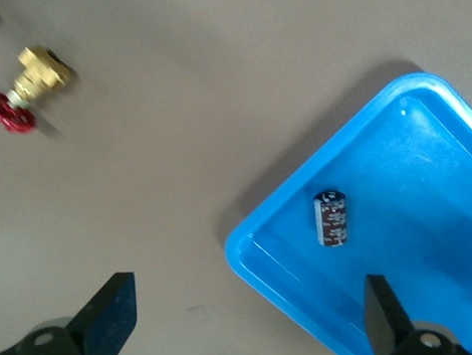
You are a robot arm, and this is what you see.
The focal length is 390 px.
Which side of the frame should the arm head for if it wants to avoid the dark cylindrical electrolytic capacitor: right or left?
left
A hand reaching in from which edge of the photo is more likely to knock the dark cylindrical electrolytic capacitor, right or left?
right
